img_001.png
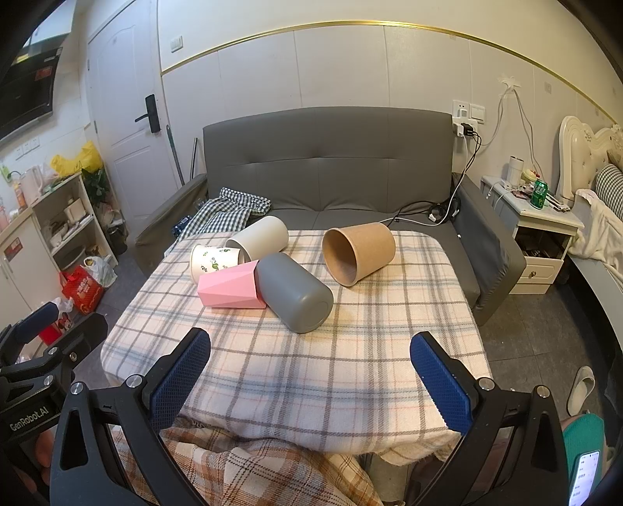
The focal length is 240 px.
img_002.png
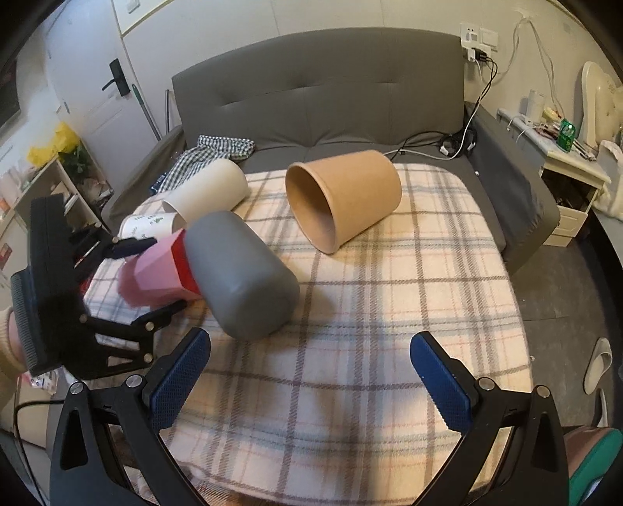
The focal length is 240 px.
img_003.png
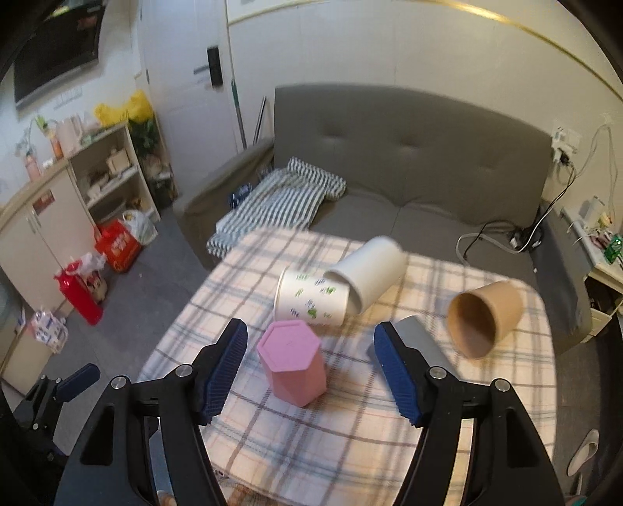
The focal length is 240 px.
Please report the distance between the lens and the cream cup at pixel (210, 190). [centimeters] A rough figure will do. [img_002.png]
Roughly 26 cm.
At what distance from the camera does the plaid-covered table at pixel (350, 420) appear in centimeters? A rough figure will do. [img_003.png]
Its depth is about 21 cm.
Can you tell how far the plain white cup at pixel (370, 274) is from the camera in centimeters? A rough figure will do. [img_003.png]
About 28 cm from the camera.
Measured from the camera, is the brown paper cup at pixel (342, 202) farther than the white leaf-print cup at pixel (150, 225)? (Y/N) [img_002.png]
N.
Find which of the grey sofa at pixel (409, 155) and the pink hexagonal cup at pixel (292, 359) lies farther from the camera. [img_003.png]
The grey sofa, it's more distant.
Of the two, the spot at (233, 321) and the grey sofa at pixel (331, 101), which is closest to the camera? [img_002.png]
The spot at (233, 321).
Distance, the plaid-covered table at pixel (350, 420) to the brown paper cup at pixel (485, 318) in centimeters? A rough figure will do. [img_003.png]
approx 24 cm
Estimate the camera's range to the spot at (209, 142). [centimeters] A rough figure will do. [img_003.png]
Depth: 128 cm.
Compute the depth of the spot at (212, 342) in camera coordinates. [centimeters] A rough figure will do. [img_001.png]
It's about 30 cm away.
